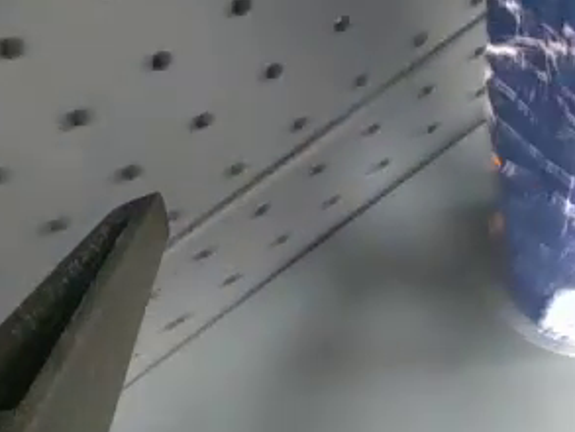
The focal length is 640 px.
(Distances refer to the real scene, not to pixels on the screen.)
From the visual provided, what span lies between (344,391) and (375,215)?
7.3cm

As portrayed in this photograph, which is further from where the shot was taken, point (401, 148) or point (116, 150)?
point (401, 148)

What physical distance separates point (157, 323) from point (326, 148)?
0.289 ft

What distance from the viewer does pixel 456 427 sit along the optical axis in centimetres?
21.6

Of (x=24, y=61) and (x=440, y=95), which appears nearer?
(x=24, y=61)

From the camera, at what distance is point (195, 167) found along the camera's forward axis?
0.198 metres

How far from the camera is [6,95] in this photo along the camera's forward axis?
153 mm

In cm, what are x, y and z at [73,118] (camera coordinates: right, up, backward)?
(-5.2, 2.4, -16.8)

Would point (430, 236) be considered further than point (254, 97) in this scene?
Yes

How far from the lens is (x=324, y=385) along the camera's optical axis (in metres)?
0.235

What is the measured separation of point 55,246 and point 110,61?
0.059m

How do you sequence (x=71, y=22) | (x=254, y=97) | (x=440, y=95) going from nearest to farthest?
1. (x=71, y=22)
2. (x=254, y=97)
3. (x=440, y=95)

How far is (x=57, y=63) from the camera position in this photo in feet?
0.504

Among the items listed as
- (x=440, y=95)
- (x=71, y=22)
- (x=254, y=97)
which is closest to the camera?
(x=71, y=22)

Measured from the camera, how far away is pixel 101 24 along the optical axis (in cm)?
15.3

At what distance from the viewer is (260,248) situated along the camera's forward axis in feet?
0.799

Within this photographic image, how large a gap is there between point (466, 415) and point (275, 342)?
7.7 cm

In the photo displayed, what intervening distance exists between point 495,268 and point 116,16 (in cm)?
16.0

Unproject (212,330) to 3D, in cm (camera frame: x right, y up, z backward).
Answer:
(-2.8, -4.5, -25.7)

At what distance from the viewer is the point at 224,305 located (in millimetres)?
255

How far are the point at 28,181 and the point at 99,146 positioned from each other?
19 millimetres

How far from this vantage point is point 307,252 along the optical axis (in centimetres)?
26.2

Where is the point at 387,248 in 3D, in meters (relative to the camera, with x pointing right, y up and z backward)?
(0.041, -0.013, -0.254)
